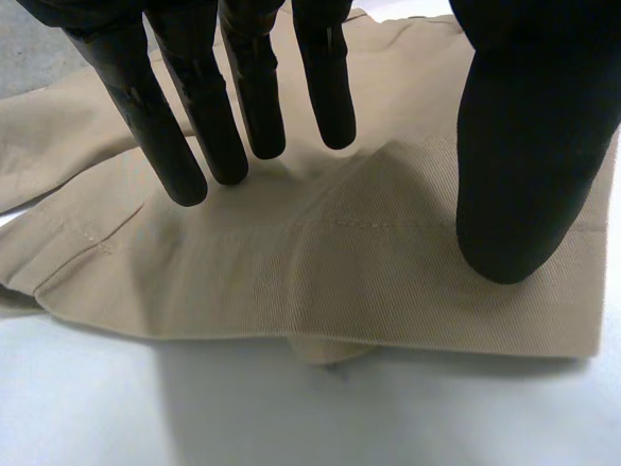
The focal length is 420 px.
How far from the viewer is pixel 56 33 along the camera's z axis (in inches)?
23.98

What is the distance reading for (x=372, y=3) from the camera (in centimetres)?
75.2

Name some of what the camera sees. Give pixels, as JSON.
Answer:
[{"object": "cloth", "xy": [299, 278]}]

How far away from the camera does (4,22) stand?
1.899 ft

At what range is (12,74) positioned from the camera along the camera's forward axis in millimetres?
607

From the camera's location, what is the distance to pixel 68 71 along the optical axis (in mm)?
632

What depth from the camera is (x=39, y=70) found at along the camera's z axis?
0.619m
